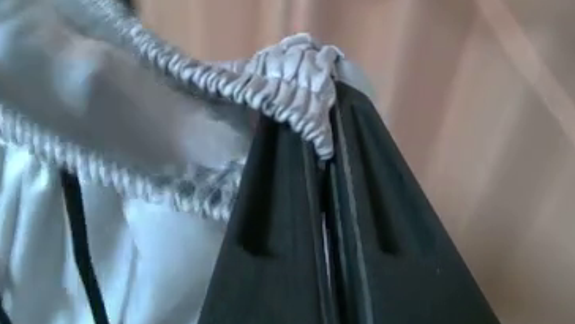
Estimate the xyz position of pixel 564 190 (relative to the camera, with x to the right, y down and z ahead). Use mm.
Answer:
(428, 43, 800)

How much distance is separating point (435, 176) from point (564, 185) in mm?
198

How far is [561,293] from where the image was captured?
946mm

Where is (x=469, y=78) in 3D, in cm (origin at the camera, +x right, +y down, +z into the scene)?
(26.4, -12.2, 73.7)

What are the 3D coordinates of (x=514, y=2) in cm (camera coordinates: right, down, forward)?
(28.8, -20.2, 63.6)

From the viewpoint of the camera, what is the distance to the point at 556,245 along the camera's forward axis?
88.4 centimetres

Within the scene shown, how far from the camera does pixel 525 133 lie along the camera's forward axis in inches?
29.85

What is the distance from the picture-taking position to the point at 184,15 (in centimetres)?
95.7

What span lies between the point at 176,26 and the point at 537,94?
657 millimetres

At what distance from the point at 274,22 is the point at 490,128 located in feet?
1.246

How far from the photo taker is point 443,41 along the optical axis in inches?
28.06

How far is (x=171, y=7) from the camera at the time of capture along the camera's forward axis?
967 mm

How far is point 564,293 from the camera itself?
3.089 ft

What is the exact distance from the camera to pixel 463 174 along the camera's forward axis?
866mm

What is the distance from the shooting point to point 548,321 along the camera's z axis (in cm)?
101.0
